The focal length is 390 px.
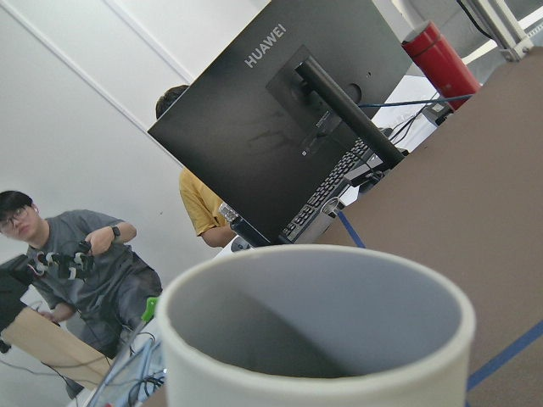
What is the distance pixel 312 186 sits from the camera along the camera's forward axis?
800 millimetres

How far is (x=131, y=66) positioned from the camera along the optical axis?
236.5 cm

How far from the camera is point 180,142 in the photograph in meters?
0.697

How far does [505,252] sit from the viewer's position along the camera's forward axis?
39.8 centimetres

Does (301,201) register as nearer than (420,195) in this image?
No

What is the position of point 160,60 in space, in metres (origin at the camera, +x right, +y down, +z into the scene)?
(-0.675, -0.857, 2.371)

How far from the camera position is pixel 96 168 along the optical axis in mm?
2540

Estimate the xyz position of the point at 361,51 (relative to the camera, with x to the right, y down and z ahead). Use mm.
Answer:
(188, -319, 828)

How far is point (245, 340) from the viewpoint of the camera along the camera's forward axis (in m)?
0.140

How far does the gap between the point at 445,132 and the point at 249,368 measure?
1.981 ft

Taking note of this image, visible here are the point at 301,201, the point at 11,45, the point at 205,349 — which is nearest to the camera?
the point at 205,349

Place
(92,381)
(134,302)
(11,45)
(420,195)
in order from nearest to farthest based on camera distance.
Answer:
(420,195)
(92,381)
(134,302)
(11,45)

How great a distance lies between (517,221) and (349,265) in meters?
0.358

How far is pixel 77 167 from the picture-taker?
252.6 centimetres

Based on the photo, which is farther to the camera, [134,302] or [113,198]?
[113,198]

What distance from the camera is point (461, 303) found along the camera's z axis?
0.109m

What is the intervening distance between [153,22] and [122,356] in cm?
185.0

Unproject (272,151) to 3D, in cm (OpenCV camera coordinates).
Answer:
(0.0, -9.9, 76.0)

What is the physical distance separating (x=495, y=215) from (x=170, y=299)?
0.431 metres

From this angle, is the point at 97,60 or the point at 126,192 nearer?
the point at 97,60

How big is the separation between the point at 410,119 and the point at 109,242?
1446mm

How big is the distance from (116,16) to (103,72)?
13.01 inches

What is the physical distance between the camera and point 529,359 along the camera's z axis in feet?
1.020
